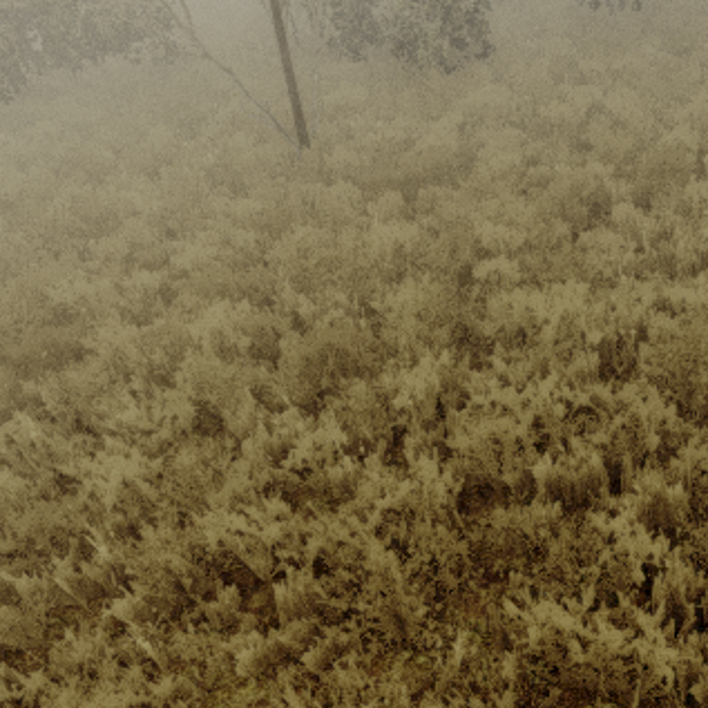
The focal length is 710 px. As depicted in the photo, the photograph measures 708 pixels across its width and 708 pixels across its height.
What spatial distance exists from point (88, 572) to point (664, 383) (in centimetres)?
410

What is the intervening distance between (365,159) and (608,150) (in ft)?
11.4

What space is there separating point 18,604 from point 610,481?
150 inches

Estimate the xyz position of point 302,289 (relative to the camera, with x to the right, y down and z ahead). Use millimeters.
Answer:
(-454, -628, 7717)

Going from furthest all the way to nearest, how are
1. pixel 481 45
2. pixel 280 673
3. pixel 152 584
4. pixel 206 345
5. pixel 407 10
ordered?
pixel 481 45 > pixel 407 10 > pixel 206 345 > pixel 152 584 > pixel 280 673

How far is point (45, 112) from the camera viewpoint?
1553 cm

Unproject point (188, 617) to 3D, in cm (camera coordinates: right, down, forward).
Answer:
(-98, 164, 454)

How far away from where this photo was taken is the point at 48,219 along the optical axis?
32.3 feet

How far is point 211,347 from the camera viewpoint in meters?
6.67

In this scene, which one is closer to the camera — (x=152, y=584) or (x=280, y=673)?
(x=280, y=673)

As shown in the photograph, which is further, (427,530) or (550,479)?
(550,479)

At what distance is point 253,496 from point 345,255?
3124 mm

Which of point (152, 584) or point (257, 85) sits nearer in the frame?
point (152, 584)

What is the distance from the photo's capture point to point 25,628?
15.3 ft

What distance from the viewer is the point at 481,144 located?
10.8 metres

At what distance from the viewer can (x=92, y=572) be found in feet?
15.6

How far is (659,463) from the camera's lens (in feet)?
14.3

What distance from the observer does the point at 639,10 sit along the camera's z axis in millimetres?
14089

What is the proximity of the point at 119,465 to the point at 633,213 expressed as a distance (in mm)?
5576

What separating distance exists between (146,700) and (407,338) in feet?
10.3

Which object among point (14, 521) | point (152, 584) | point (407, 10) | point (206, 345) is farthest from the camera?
point (407, 10)

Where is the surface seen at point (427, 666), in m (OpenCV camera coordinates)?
(0.42, 1.77, 3.88)

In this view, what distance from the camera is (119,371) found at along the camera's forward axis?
22.7ft
